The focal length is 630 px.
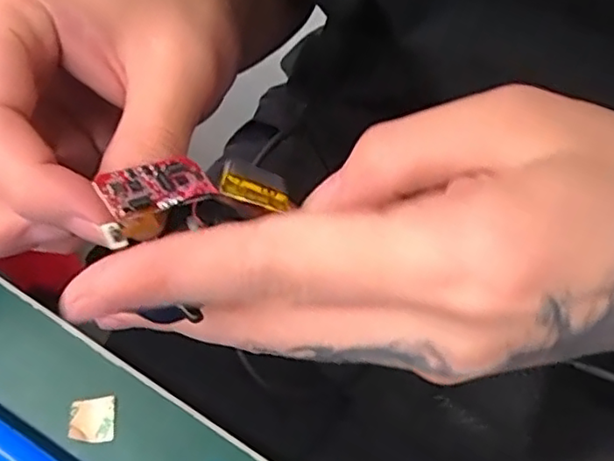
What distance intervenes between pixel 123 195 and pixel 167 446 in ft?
0.332

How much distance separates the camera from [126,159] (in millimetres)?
169

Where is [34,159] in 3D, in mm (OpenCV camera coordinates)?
(-66, -17, 151)

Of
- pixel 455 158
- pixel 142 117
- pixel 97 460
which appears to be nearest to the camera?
pixel 455 158

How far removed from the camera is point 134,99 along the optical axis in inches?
7.02

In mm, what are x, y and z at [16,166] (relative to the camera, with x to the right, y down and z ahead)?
(-69, -15, 149)

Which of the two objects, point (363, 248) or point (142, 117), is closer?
point (363, 248)

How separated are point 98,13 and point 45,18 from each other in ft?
0.050

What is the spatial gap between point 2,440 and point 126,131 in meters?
0.121

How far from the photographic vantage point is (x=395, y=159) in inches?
6.28

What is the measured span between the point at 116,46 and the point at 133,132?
1.16 inches

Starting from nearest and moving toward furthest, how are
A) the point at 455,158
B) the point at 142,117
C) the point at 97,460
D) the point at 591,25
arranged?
the point at 455,158 → the point at 142,117 → the point at 97,460 → the point at 591,25

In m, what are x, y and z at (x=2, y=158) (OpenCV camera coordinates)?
(-0.073, -0.017, 0.149)

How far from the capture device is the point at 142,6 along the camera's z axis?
186 mm

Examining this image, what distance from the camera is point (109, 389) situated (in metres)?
0.224

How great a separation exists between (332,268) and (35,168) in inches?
3.08

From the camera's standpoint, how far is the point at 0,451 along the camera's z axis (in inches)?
8.40

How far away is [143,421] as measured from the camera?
218 millimetres

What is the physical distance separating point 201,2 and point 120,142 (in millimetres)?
56

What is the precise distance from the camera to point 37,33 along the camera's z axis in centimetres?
17.0

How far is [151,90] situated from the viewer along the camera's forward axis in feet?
0.581

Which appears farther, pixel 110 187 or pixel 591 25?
pixel 591 25
